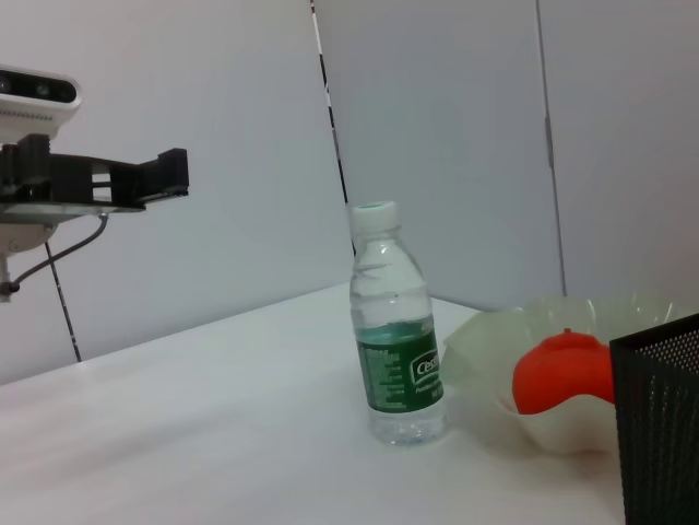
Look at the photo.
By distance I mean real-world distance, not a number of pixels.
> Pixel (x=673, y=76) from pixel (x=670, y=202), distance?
97 millimetres.
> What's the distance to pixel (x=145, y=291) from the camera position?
877 millimetres.
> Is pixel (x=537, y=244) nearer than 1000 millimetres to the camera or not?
Yes.
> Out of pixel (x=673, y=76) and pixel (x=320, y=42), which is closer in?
Pixel (x=673, y=76).
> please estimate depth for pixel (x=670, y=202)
529 millimetres.
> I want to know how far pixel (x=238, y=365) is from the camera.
725 millimetres.
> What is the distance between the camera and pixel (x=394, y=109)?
819 millimetres.
